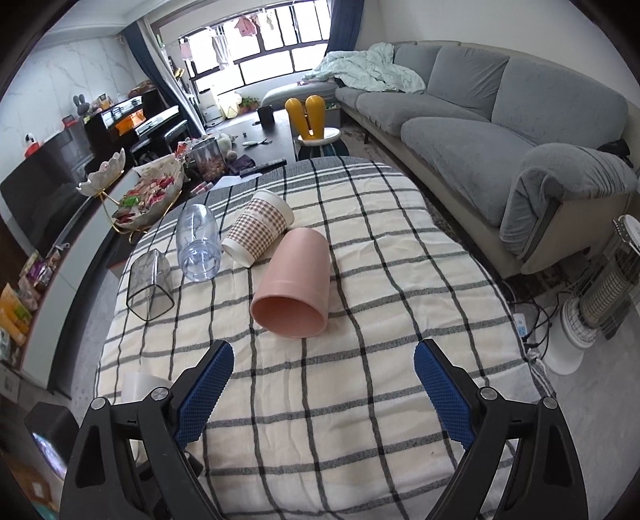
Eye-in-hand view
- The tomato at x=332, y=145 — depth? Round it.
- Can't see any tomato.
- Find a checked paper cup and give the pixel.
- x=260, y=227
